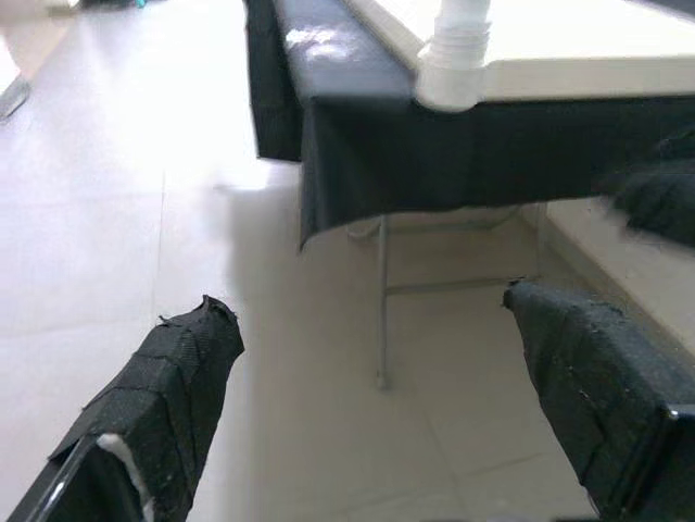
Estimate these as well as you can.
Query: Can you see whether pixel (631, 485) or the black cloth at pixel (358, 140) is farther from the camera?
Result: black cloth at pixel (358, 140)
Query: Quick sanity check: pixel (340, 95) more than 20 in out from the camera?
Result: no
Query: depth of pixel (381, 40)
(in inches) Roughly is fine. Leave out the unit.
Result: 19
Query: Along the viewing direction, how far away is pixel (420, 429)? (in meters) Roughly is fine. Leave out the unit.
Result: 0.89
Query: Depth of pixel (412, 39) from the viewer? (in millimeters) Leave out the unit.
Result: 407
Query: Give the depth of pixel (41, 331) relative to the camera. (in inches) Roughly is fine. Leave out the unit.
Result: 40
